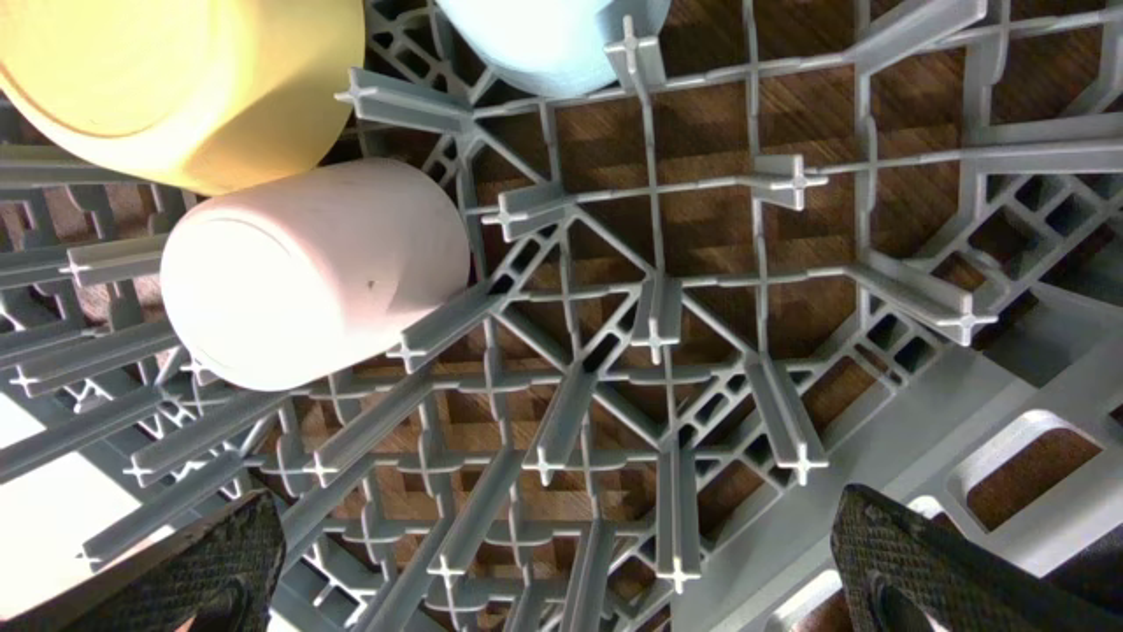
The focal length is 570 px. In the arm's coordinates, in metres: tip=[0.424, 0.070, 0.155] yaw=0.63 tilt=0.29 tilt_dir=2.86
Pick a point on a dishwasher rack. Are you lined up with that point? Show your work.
Dishwasher rack: pixel (704, 351)
Where the gripper would land: (624, 321)
Error right in the picture ≈ 0.034 m
Error up in the picture ≈ -0.013 m
Picture right, in the arm's axes = (cos(yaw), sin(yaw)) = (cos(0.63), sin(0.63)) = (0.808, 0.589)
Picture up, in the arm's axes = (-sin(yaw), cos(yaw)) = (-0.589, 0.808)
Move = error right × picture right + error up × picture up = 0.034 × (0.808, 0.589) + (-0.013) × (-0.589, 0.808) = (0.035, 0.010) m
New position = tip + move = (0.424, 0.070) + (0.035, 0.010) = (0.459, 0.080) m
Length of the move = √(0.035² + 0.010²) = 0.036 m
Lined up (within 0.02 m)? 0.036 ≥ 0.02, so no
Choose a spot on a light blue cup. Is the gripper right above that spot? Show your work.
Light blue cup: pixel (546, 43)
Where the gripper would land: (624, 321)
Error right in the picture ≈ -0.019 m
Error up in the picture ≈ 0.093 m
Picture right, in the arm's axes = (cos(yaw), sin(yaw)) = (cos(0.63), sin(0.63)) = (0.808, 0.589)
Picture up, in the arm's axes = (-sin(yaw), cos(yaw)) = (-0.589, 0.808)
Move = error right × picture right + error up × picture up = -0.019 × (0.808, 0.589) + 0.093 × (-0.589, 0.808) = (-0.070, 0.064) m
New position = tip + move = (0.424, 0.070) + (-0.070, 0.064) = (0.354, 0.134) m
Length of the move = √((-0.070)² + 0.064²) = 0.095 m
Lined up (within 0.02 m)? 0.095 ≥ 0.02, so no
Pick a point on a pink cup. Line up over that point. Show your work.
Pink cup: pixel (316, 264)
Where the gripper would land: (624, 321)
Error right in the picture ≈ -0.076 m
Error up in the picture ≈ 0.033 m
Picture right, in the arm's axes = (cos(yaw), sin(yaw)) = (cos(0.63), sin(0.63)) = (0.808, 0.589)
Picture up, in the arm's axes = (-sin(yaw), cos(yaw)) = (-0.589, 0.808)
Move = error right × picture right + error up × picture up = -0.076 × (0.808, 0.589) + 0.033 × (-0.589, 0.808) = (-0.081, -0.018) m
New position = tip + move = (0.424, 0.070) + (-0.081, -0.018) = (0.343, 0.052) m
Length of the move = √((-0.081)² + (-0.018)²) = 0.083 m
Already lined up (within 0.02 m)? 0.083 ≥ 0.02, so no
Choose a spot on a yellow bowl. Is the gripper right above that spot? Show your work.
Yellow bowl: pixel (176, 88)
Where the gripper would land: (624, 321)
Error right in the picture ≈ -0.124 m
Error up in the picture ≈ 0.082 m
Picture right, in the arm's axes = (cos(yaw), sin(yaw)) = (cos(0.63), sin(0.63)) = (0.808, 0.589)
Picture up, in the arm's axes = (-sin(yaw), cos(yaw)) = (-0.589, 0.808)
Move = error right × picture right + error up × picture up = -0.124 × (0.808, 0.589) + 0.082 × (-0.589, 0.808) = (-0.148, -0.007) m
New position = tip + move = (0.424, 0.070) + (-0.148, -0.007) = (0.276, 0.063) m
Length of the move = √((-0.148)² + (-0.007)²) = 0.148 m
Lined up (within 0.02 m)? 0.148 ≥ 0.02, so no
